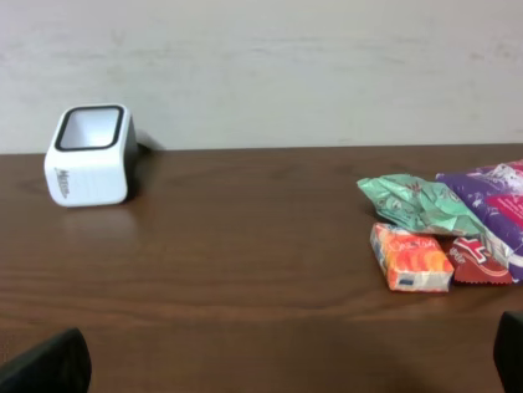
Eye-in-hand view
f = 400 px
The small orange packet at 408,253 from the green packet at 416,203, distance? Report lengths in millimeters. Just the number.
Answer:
57
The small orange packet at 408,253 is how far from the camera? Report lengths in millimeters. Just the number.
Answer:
346
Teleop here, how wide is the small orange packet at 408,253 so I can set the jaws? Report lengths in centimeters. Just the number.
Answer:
7
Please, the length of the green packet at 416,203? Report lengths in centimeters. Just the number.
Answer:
11
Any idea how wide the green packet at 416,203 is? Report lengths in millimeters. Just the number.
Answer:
47
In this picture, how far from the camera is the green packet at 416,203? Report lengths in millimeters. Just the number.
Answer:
379
